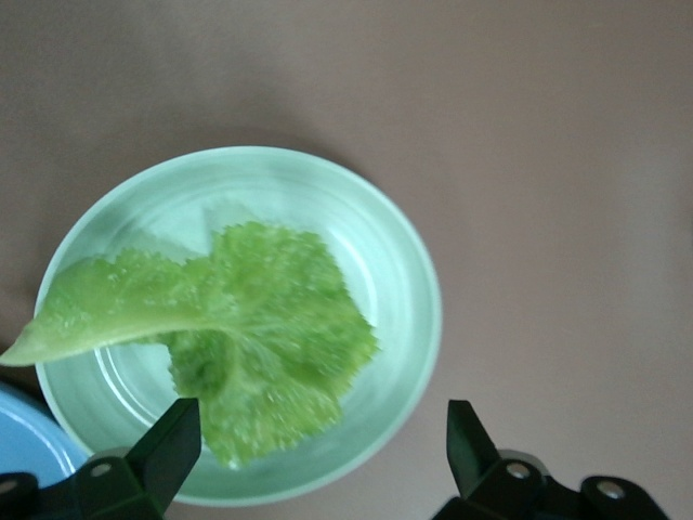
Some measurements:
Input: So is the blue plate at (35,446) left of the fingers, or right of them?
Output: left
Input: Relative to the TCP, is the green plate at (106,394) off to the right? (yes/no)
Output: No.
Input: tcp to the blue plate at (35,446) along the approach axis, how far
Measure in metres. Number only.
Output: 0.046
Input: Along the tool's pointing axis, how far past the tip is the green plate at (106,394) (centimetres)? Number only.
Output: 4.6
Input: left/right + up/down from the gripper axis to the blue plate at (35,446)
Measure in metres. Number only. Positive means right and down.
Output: -0.151, 0.035
